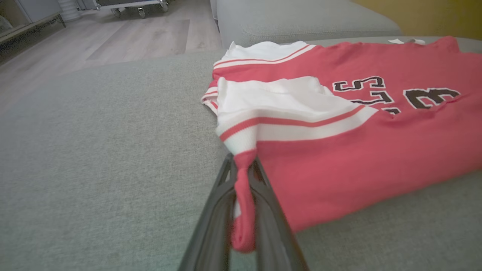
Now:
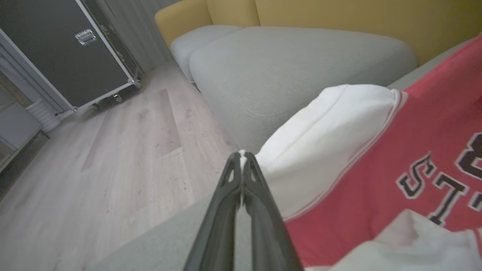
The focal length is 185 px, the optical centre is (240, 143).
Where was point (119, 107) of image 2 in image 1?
[140, 21]
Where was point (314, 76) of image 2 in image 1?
[308, 20]
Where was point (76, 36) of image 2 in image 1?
out of view
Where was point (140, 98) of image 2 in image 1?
[162, 19]
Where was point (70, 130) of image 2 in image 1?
[87, 26]
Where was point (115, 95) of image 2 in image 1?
[140, 7]
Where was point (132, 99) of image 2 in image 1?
[154, 18]
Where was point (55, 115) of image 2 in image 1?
[77, 9]
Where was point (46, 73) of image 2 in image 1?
out of view
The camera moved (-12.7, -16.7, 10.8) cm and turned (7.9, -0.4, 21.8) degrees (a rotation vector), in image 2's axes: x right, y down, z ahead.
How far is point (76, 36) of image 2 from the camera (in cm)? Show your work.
Same point in image 1: out of view, so can't triangulate
Depth: about 164.4 cm
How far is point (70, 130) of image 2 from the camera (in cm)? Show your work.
Same point in image 1: (87, 26)
Lens distortion: too large to triangulate
Depth: about 195.8 cm
